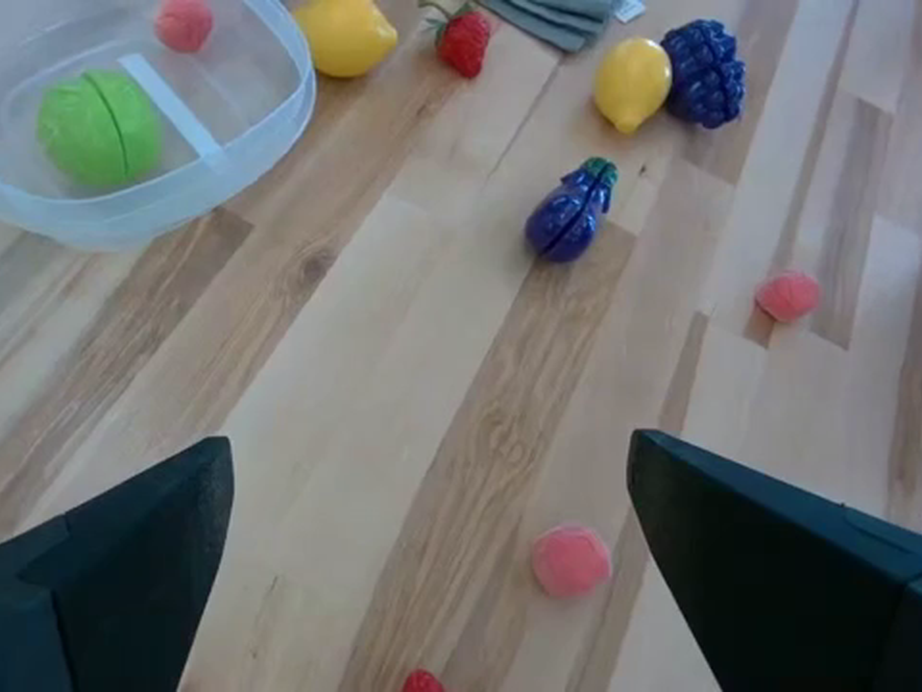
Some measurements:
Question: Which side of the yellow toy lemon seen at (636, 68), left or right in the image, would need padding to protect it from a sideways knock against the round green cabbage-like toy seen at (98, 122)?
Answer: Left

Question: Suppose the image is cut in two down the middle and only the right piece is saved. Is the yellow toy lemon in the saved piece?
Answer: Yes

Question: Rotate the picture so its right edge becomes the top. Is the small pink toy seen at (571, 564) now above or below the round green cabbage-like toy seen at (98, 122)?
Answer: Above

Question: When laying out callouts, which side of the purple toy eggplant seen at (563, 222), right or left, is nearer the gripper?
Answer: Left

